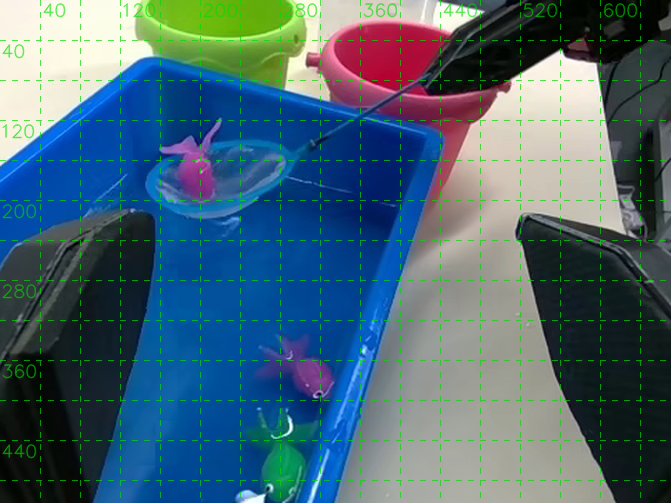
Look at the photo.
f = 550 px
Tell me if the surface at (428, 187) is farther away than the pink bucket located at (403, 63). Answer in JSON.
{"value": false}
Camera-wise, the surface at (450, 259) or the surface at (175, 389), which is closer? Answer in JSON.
{"value": "surface at (175, 389)"}
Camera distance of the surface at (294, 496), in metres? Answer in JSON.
{"value_m": 0.233}
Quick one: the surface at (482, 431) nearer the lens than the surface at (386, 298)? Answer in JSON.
{"value": false}
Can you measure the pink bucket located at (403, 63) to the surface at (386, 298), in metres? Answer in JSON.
{"value_m": 0.250}
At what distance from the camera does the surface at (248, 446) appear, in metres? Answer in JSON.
{"value_m": 0.246}
